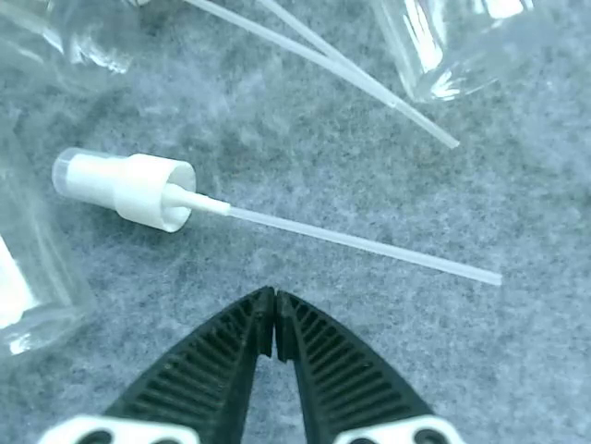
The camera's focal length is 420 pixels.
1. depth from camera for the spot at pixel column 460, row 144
About 13.9 cm
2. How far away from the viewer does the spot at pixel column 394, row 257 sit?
About 13.6 cm
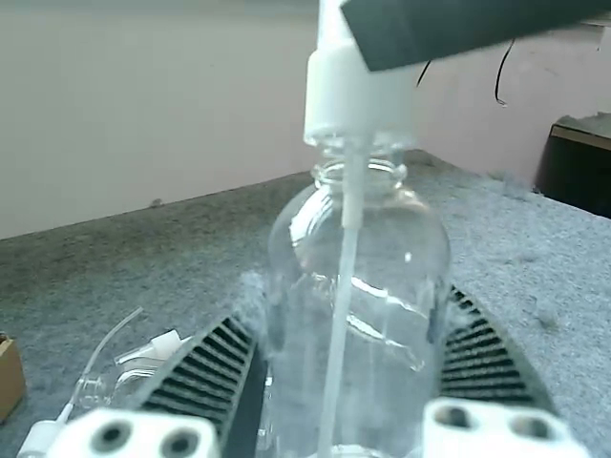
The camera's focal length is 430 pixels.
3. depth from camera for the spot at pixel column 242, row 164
About 55.7 cm
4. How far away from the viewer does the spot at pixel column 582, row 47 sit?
About 93.2 cm
